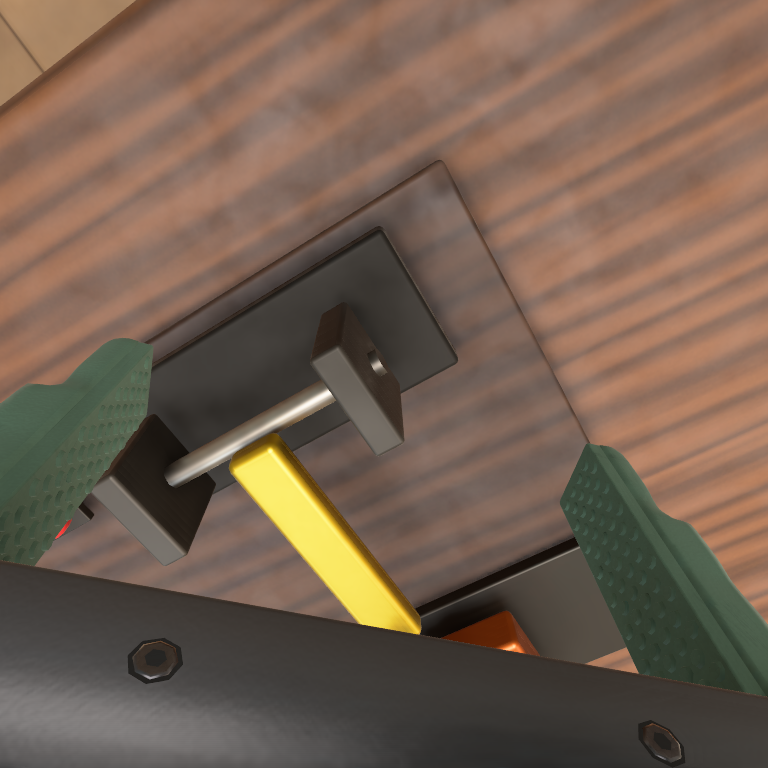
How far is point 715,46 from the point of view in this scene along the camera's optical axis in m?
0.27

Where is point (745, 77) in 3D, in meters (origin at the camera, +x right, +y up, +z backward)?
(0.170, 0.144, -0.279)

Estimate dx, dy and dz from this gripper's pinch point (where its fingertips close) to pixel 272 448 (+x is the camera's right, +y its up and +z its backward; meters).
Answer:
(-0.043, -0.015, -0.095)

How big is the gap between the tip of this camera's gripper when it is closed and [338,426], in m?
0.17

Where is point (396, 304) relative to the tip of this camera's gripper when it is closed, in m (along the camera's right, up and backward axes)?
(0.010, 0.050, -0.140)

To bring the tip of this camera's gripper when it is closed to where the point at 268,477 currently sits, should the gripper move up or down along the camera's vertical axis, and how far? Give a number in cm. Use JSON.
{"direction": "down", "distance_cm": 2.8}

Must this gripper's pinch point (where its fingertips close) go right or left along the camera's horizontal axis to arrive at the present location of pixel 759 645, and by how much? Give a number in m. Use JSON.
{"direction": "right", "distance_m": 0.065}

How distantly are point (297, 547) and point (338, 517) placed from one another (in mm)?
23

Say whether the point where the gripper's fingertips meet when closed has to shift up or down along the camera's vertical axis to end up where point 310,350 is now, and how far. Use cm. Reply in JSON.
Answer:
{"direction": "up", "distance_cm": 2.8}

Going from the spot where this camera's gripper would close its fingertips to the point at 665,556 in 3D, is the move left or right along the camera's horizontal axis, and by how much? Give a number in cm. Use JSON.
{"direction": "right", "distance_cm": 5.8}

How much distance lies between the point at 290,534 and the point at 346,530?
0.03 meters

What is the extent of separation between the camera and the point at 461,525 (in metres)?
0.38

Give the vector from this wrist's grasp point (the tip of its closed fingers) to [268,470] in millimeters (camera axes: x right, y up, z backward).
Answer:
(-45, -25, -99)

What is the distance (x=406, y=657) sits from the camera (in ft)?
0.20

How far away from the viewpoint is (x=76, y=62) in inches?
10.81

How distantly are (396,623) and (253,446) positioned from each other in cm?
11.5

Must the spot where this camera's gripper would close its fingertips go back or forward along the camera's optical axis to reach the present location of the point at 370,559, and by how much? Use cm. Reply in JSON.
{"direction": "forward", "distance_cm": 12.7}

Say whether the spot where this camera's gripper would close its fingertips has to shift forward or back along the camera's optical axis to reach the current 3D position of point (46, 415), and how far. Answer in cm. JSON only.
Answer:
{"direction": "back", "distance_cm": 4.8}

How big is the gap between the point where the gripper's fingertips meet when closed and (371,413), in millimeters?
79

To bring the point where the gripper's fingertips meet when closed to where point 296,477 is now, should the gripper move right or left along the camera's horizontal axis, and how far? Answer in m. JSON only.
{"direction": "left", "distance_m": 0.034}
